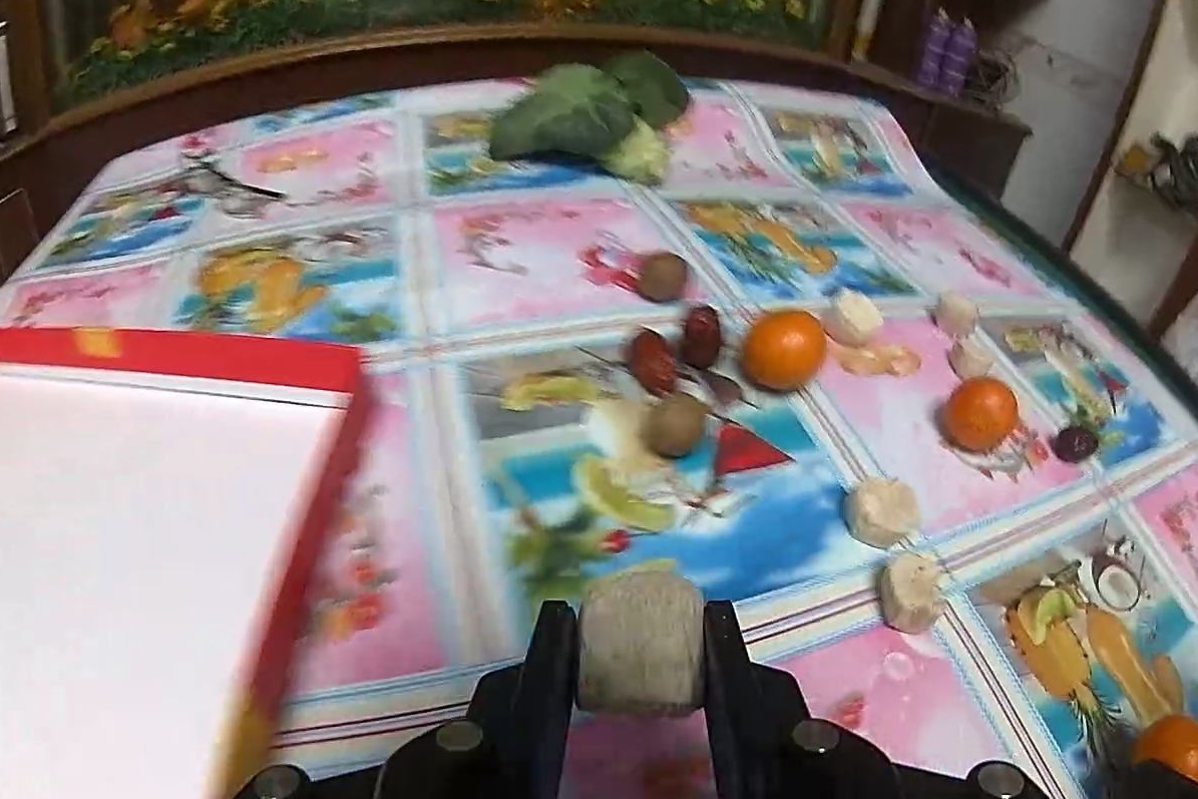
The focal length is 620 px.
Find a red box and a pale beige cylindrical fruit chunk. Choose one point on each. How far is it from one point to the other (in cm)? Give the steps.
Red box: pixel (141, 356), depth ≈ 17.9 cm
Pale beige cylindrical fruit chunk: pixel (641, 668), depth ≈ 10.7 cm
Gap in the image plane ≈ 20.5 cm
Depth gap = 17.9 − 10.7 = 7.2 cm
Straight-line distance = √(gap in the image plane² + depth gap²) = √(20.5² + 7.2²) = 21.7 cm
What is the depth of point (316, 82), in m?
0.85
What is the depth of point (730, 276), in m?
0.30
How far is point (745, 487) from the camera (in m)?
0.20
